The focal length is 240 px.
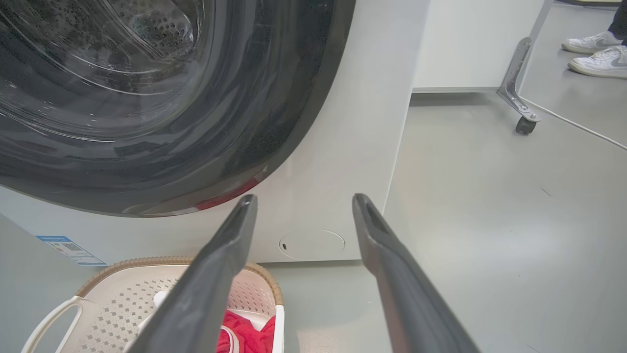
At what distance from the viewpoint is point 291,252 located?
1.374 ft

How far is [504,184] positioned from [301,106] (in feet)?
2.125

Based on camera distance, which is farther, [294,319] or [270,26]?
[294,319]

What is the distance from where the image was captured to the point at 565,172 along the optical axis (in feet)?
2.065

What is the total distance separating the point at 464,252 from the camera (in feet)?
1.615

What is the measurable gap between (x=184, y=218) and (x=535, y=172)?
2.769 ft

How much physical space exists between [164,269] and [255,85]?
0.298 m

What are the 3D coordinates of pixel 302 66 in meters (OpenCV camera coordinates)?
(-0.009, -0.103, 0.190)

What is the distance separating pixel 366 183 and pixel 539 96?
108.5 cm

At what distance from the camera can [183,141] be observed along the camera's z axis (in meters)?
0.246

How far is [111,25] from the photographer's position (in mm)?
223

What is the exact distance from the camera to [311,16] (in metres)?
0.168

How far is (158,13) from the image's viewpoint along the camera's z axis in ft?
0.712

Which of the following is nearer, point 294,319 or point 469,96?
point 294,319

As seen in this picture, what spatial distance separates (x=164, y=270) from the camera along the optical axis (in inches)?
13.74

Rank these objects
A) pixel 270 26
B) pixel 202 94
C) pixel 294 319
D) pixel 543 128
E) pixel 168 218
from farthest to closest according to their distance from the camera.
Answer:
1. pixel 543 128
2. pixel 294 319
3. pixel 168 218
4. pixel 202 94
5. pixel 270 26

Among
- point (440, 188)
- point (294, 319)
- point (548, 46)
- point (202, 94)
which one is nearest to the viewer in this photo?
point (202, 94)

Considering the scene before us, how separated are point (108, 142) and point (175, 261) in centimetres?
17.4

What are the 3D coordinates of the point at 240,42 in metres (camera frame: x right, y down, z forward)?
(-0.060, -0.125, 0.193)

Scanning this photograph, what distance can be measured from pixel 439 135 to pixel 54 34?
2.848ft

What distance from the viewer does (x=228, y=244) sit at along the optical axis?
0.081 m

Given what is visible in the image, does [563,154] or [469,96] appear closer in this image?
[563,154]

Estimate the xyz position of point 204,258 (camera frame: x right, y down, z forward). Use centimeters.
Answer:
(-3.4, 1.9, 7.5)
